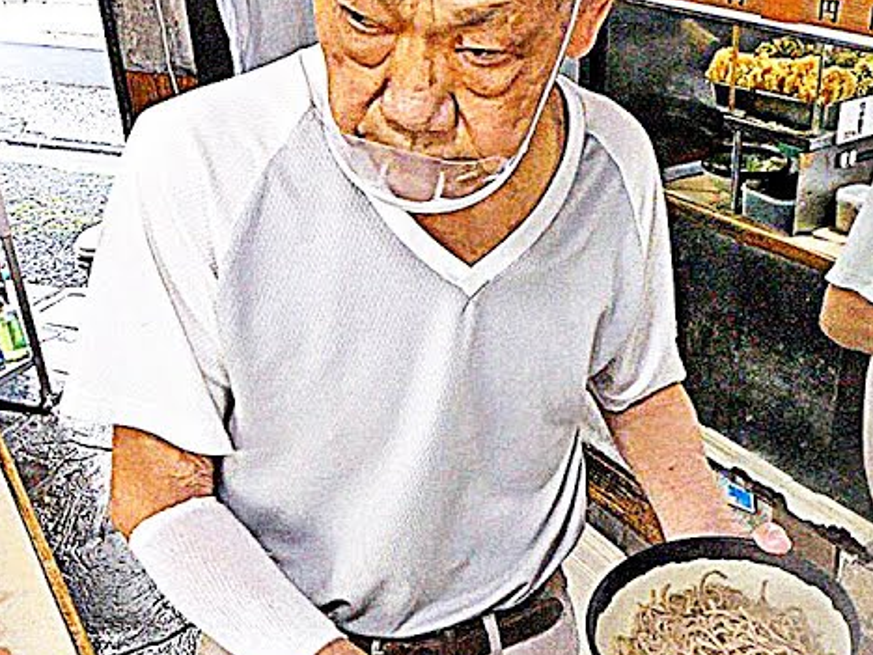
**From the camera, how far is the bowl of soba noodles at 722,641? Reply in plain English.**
It's about 85.5 cm away.

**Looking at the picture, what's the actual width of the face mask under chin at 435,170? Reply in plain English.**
The face mask under chin at 435,170: about 13.5 cm.

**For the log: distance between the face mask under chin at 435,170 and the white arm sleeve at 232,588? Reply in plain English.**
29.9 cm

